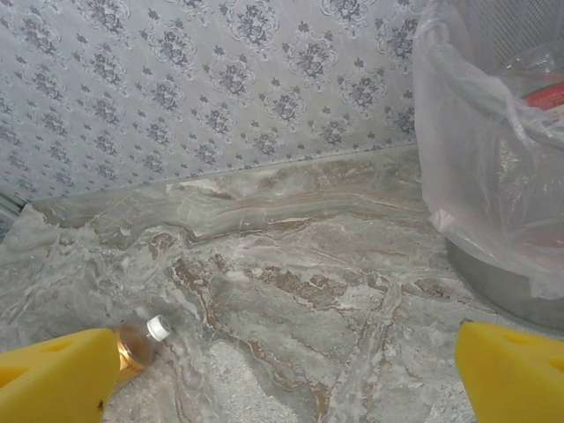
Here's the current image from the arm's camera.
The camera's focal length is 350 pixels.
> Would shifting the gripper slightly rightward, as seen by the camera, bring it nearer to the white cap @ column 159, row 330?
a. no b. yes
a
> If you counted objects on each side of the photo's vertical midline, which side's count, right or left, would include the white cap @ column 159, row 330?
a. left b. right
a
